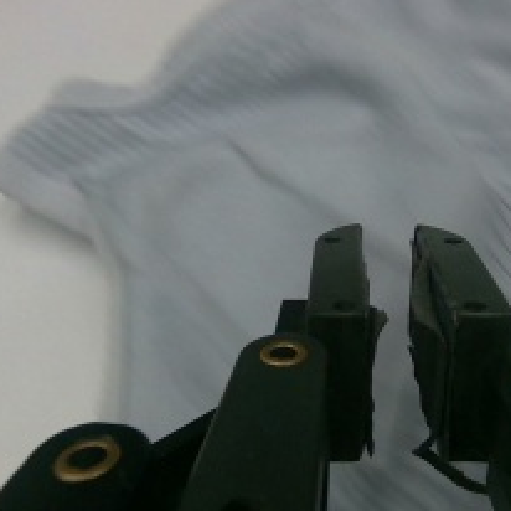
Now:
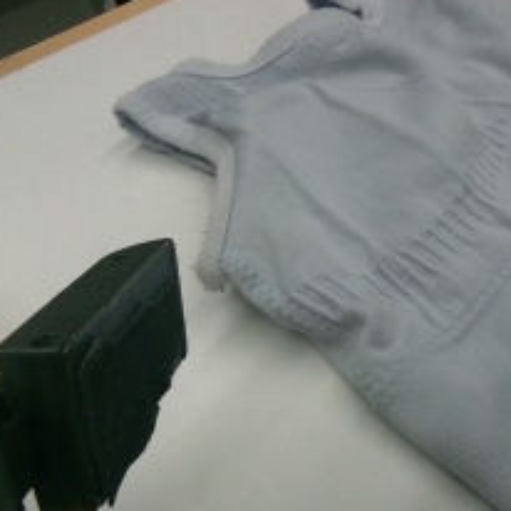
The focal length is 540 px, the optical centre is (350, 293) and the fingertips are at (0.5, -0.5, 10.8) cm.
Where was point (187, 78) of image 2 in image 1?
[69, 115]
